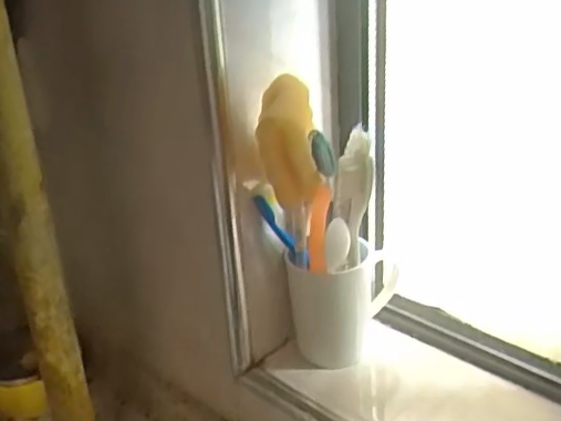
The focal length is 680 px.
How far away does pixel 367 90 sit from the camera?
1.661 feet

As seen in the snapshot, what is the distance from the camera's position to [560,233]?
81.3 cm

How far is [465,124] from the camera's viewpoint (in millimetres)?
697

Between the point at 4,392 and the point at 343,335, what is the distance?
0.326 meters

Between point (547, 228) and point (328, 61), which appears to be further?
point (547, 228)

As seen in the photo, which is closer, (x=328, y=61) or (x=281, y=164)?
(x=281, y=164)

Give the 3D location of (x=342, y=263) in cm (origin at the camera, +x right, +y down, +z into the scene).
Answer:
(4.2, 3.6, 46.1)

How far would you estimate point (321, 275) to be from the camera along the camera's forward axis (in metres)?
0.484

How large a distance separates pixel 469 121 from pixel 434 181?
0.292 feet

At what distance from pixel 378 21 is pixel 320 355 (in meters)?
0.256

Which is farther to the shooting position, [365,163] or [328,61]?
[328,61]

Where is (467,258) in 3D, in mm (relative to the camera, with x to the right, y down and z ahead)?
(228, 59, 831)

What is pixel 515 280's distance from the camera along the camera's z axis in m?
0.833

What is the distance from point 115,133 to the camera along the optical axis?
2.720 feet

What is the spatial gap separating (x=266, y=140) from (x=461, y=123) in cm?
34.8

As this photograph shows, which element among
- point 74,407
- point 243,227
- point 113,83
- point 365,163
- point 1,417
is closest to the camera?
point 365,163

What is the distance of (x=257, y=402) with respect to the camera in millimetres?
528

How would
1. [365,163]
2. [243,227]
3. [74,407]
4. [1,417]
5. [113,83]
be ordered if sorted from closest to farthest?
[365,163], [243,227], [74,407], [1,417], [113,83]

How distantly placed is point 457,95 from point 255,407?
35.0 cm

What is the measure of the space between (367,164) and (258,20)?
130mm

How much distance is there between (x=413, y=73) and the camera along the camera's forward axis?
2.020 feet

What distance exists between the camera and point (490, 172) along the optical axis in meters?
0.755

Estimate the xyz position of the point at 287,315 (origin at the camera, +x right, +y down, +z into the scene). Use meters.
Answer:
(0.005, 0.082, 0.534)
